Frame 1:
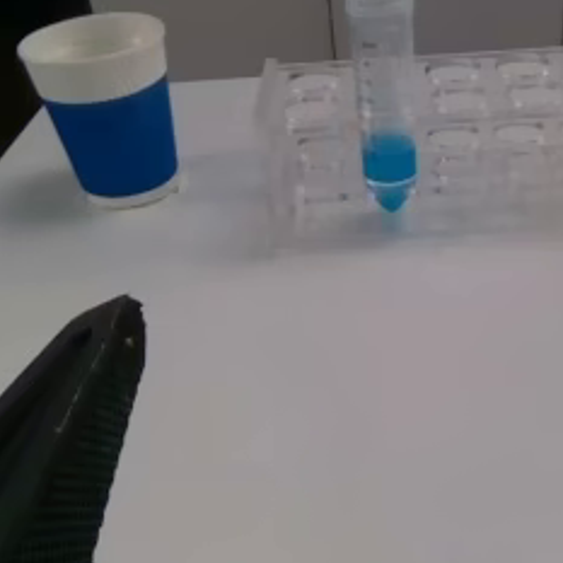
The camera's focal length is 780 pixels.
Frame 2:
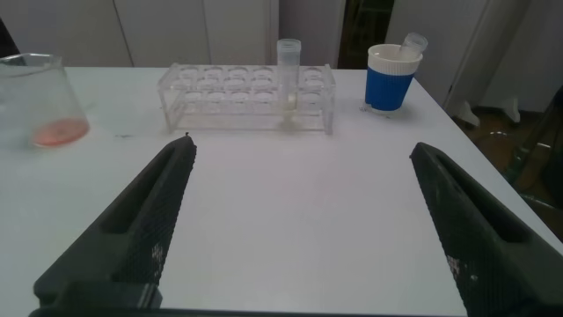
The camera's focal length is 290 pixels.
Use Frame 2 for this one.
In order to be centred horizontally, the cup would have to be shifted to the left.
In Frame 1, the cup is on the left.
